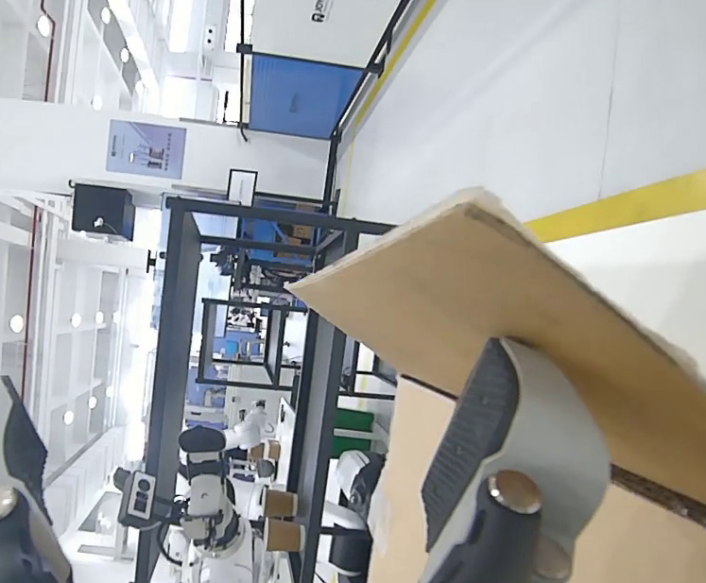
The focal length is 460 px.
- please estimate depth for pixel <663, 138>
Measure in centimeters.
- roughly 119.1 cm
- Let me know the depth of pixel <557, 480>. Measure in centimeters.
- roughly 7.8 cm
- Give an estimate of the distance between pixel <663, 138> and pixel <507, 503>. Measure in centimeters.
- roughly 136.6 cm
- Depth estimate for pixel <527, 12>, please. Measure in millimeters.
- roughly 1833 mm
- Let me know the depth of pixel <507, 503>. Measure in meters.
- roughly 0.072 m
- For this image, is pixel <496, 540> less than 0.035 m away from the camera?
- no
